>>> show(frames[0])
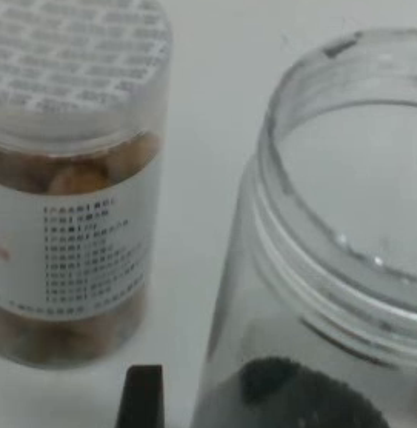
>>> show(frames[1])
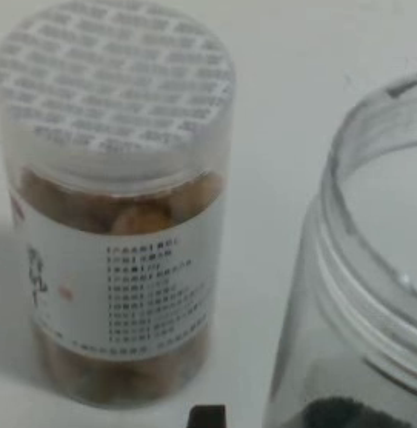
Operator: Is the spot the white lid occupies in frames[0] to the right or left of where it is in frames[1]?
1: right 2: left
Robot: 2
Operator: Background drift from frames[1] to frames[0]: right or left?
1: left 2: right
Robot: 1
